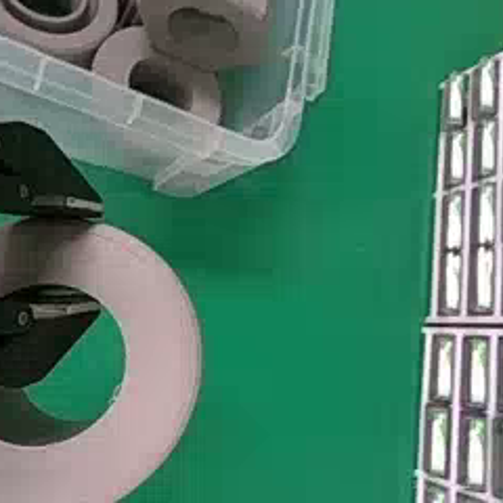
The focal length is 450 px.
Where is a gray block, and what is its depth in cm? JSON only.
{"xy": [210, 32], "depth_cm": 33.1}
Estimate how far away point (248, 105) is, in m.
0.352
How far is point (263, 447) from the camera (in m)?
0.414
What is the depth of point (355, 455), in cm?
47.0
